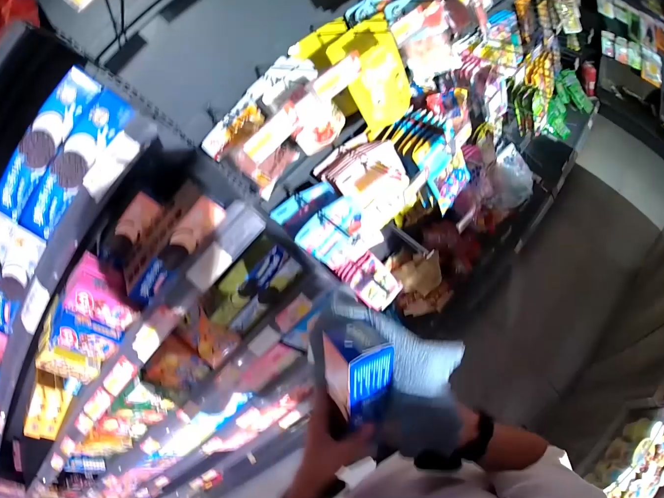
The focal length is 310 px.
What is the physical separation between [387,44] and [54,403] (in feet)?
3.987

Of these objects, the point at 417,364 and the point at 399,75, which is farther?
the point at 399,75

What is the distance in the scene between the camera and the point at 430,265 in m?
1.295

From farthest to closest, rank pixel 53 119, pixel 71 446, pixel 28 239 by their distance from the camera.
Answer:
pixel 71 446, pixel 28 239, pixel 53 119

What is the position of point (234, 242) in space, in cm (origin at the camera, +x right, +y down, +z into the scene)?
(-14.8, -1.1, 44.9)

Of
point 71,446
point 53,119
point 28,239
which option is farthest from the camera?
point 71,446

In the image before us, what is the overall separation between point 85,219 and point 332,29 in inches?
28.85

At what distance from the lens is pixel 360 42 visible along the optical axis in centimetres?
56.2

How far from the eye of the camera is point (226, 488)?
56.42 inches

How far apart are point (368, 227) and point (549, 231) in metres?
1.101

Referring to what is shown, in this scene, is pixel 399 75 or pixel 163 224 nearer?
pixel 163 224

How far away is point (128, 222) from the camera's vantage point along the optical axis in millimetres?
456

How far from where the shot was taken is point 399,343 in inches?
10.60

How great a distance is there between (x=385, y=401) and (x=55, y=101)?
1.676 ft

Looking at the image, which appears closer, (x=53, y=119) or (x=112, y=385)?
(x=53, y=119)

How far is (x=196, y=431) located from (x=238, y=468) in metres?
0.872

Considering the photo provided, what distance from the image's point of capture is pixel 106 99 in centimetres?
25.6

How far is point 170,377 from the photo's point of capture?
22.55 inches

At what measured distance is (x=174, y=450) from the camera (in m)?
0.756

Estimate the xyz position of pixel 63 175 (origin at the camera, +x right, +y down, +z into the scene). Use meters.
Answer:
(-0.325, -0.103, 0.260)

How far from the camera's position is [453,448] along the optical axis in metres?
0.270

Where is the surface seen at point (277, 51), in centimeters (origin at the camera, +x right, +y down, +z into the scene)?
(-11.2, -48.6, 62.1)

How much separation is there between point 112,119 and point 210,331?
482mm
